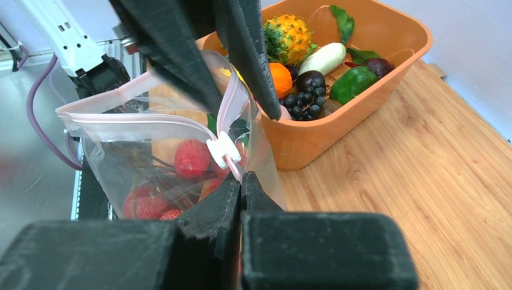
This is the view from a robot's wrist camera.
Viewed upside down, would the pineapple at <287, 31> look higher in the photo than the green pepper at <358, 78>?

no

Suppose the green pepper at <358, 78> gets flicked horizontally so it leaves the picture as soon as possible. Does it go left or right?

right

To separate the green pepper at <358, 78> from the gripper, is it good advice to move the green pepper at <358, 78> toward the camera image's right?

yes

